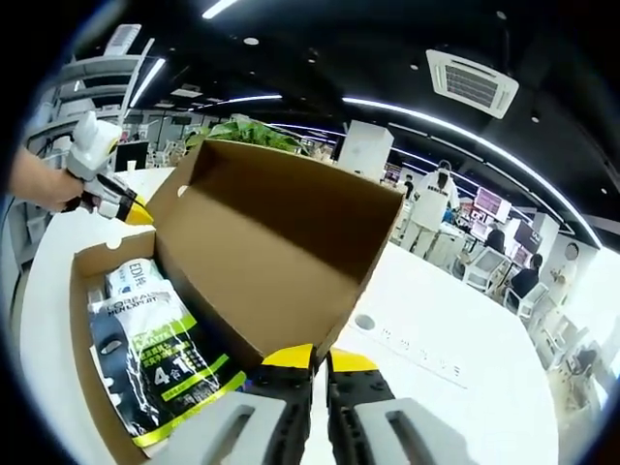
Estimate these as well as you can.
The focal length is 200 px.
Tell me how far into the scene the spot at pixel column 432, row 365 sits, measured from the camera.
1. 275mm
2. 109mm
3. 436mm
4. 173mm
1
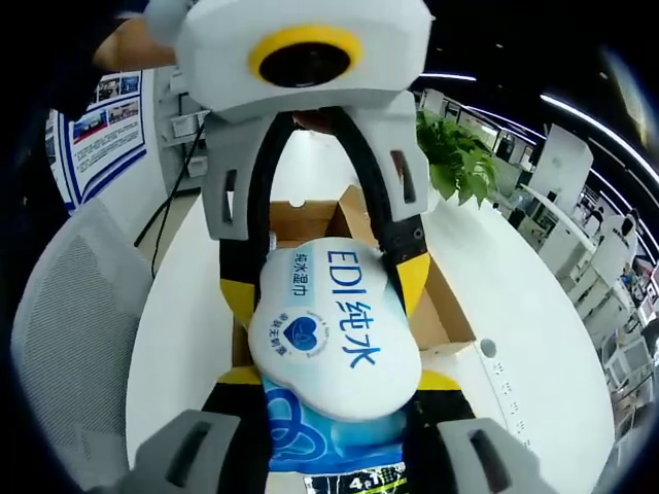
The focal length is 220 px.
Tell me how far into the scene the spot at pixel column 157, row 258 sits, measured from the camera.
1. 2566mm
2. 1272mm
2
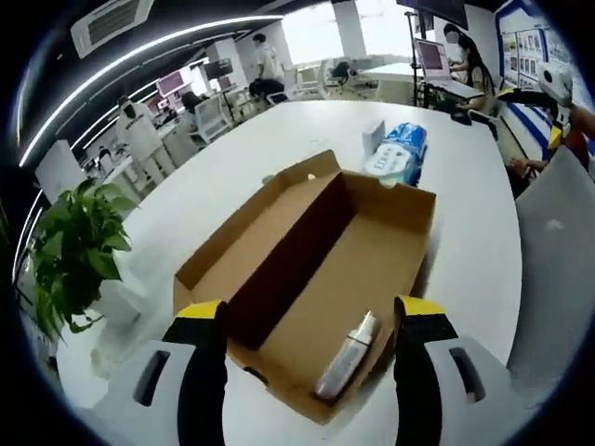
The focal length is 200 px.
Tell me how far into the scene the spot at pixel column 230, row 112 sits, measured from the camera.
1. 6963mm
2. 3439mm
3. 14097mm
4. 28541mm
2
